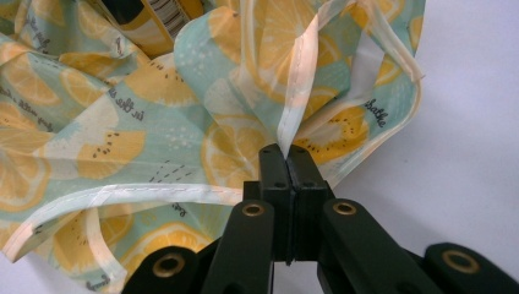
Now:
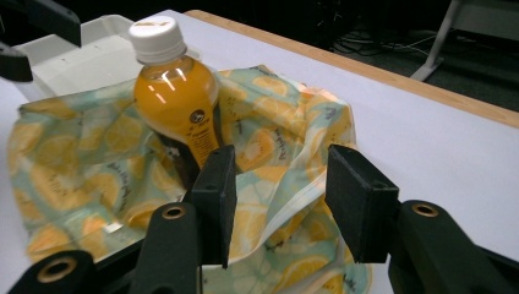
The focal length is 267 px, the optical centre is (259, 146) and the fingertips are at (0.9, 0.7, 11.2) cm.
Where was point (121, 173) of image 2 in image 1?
[33, 20]
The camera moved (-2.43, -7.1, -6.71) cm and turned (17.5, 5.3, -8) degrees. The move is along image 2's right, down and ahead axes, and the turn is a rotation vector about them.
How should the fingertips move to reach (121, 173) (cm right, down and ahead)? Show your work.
Same point in image 1: (33, 20)
Lens distortion: small
With the camera's turn undone = (33, 20) rotated by (-17.5, -5.3, 8) degrees = (30, 74)
Parallax in y = 74 - 173 = -99 px
Pixels from centre = 74 - 146 = -72 px
Depth = (focal length · move down - pixels from centre · move ahead) / parallax = (267 · (-7.1) - (-72) · (-6.71)) / (-99) = (-1895.7 - 483.12) / (-99) = -2378.82 / (-99) = 24.0 cm
Right of the camera = (x - centre x) · depth / focal length = (121 - 259) · 24.0 / 267 = -12.4 cm
Down from the camera = (y - centre y) · depth / focal length = (173 - 146) · 24.0 / 267 = 2.4 cm
Offset = (right, down, depth) - fingertips = (-12.4, 2.4, 24.0) - (0.9, 0.7, 11.2) = (-13.3, 1.7, 12.8) cm
Would closing now pinch that exact spot? no
